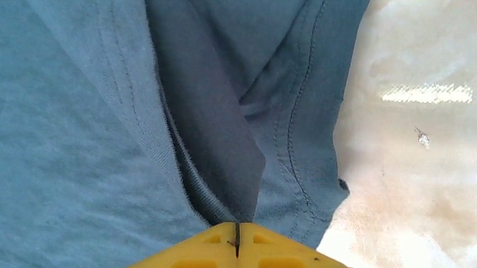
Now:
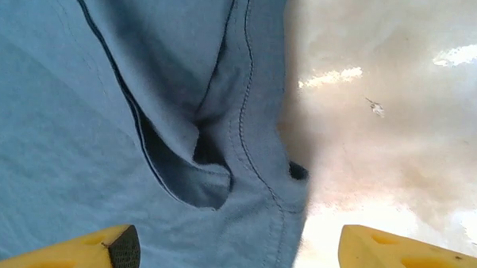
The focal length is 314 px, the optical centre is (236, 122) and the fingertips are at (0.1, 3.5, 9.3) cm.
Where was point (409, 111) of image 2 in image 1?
[454, 147]
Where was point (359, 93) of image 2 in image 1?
[409, 121]
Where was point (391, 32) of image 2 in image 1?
[455, 71]
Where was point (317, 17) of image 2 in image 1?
[387, 40]
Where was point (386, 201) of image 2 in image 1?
[411, 227]
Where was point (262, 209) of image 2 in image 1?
[289, 213]
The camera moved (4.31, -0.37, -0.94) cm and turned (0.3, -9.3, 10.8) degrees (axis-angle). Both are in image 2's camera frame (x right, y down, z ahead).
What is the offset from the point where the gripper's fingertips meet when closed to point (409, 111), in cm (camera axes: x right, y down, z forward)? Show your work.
In image 1: (454, 147)
Lens distortion: small
Corrected for the turn = (454, 147) rotated by (-0.3, 9.3, -10.8) degrees = (541, 100)
Parallax in x = 541 - 409 = 132 px
Pixels from centre = 541 - 236 = 305 px
Depth = (focal length * move right - pixels from centre * move ahead) / parallax = (314 * 4.31 - 305 * (-0.94)) / 132 = (1353.34 - (-286.7)) / 132 = 1640.04 / 132 = 12.4 cm
Right of the camera = (x - centre x) * depth / focal length = (409 - 236) * 12.4 / 314 = 6.8 cm
Down from the camera = (y - centre y) * depth / focal length = (111 - 122) * 12.4 / 314 = -0.4 cm
From the fingertips = (right, down, depth) - fingertips = (6.8, -0.4, 12.4) - (0.1, 3.5, 9.3) = (6.7, -3.9, 3.1) cm
Between the fingers? no
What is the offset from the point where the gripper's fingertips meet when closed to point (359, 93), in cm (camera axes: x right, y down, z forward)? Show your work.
In image 1: (409, 121)
Lens distortion: small
Corrected for the turn = (409, 121) rotated by (-0.3, 9.3, -10.8) degrees = (479, 81)
Parallax in x = 479 - 359 = 120 px
Pixels from centre = 479 - 236 = 243 px
Depth = (focal length * move right - pixels from centre * move ahead) / parallax = (314 * 4.31 - 243 * (-0.94)) / 120 = (1353.34 - (-228.42)) / 120 = 1581.76 / 120 = 13.2 cm
Right of the camera = (x - centre x) * depth / focal length = (359 - 236) * 13.2 / 314 = 5.2 cm
Down from the camera = (y - centre y) * depth / focal length = (93 - 122) * 13.2 / 314 = -1.2 cm
From the fingertips = (right, down, depth) - fingertips = (5.2, -1.2, 13.2) - (0.1, 3.5, 9.3) = (5.1, -4.7, 3.9) cm
Between the fingers? no
